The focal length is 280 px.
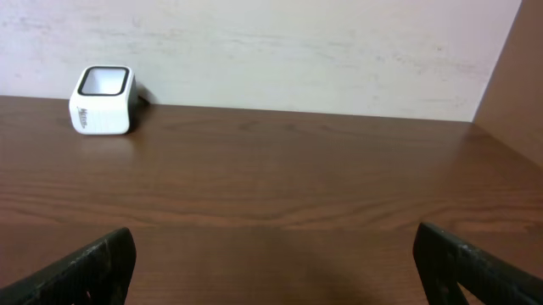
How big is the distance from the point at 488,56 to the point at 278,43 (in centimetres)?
45.6

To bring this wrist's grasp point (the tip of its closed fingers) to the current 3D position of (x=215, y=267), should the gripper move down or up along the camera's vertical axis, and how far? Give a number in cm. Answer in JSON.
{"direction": "down", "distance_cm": 7.9}

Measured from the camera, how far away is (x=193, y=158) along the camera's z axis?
433mm

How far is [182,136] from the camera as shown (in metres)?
0.486

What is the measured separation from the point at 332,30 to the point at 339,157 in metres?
0.260

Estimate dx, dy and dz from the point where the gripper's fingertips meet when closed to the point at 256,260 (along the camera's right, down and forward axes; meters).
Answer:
(-0.012, 0.077, 0.185)

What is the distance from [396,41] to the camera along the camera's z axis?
1.842 feet

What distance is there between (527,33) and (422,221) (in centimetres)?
47.9

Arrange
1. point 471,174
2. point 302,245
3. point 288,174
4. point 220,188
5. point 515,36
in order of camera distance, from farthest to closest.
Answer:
point 515,36 → point 471,174 → point 288,174 → point 220,188 → point 302,245

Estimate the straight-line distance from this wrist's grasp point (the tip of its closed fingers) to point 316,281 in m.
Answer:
0.198

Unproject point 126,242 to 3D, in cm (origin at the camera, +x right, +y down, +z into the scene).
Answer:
(-4.6, 3.0, 8.9)

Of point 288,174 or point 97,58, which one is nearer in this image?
point 288,174

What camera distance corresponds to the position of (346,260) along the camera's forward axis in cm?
28.9

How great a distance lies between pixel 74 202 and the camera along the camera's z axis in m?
0.330

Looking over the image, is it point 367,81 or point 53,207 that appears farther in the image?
point 367,81

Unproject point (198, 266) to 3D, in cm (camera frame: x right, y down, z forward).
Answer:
(-6.9, 11.3, 26.9)

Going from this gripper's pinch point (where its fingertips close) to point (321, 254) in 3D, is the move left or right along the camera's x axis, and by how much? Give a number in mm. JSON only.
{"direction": "right", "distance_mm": 56}

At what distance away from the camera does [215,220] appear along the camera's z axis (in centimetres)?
32.3

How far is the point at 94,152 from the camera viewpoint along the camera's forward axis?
1.396 ft

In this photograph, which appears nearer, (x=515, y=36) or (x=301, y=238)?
(x=301, y=238)

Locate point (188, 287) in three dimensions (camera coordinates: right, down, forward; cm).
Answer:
(-7.3, 12.5, 25.0)

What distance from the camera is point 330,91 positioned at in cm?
60.7

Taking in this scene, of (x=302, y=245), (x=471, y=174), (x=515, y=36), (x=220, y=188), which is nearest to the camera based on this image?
(x=302, y=245)

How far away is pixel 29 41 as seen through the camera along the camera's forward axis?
0.522 meters

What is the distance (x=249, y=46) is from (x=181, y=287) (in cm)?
45.2

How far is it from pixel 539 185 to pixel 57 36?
891 mm

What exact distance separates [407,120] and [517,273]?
0.638 m
